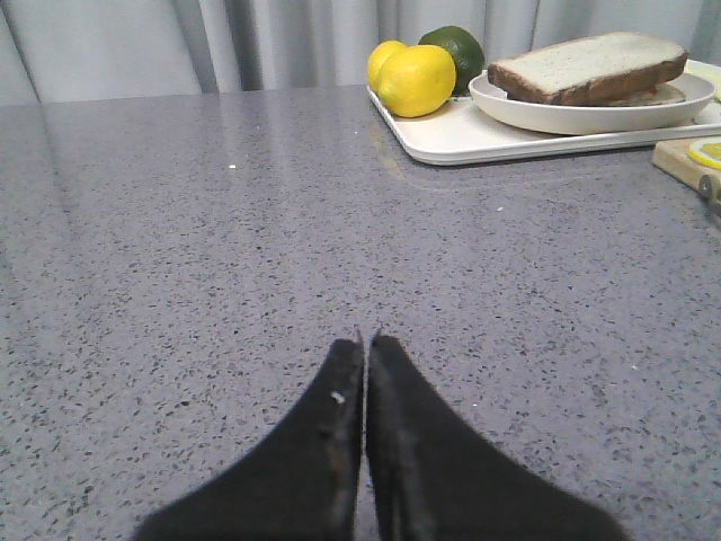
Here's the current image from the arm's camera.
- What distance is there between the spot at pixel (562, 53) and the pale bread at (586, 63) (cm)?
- 3.6 cm
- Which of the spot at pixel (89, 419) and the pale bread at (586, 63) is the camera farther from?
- The pale bread at (586, 63)
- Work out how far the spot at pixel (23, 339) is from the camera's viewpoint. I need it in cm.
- 24.8 cm
